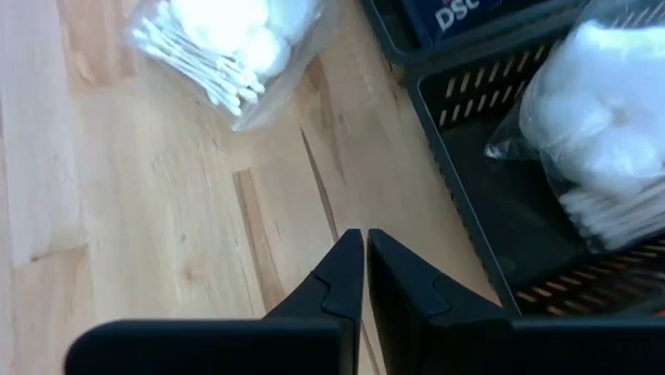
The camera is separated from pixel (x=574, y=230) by 17 cm.
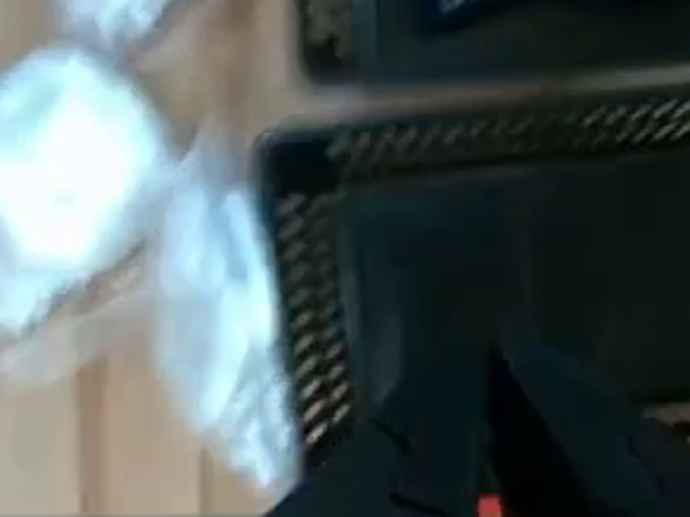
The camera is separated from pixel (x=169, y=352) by 28 cm.
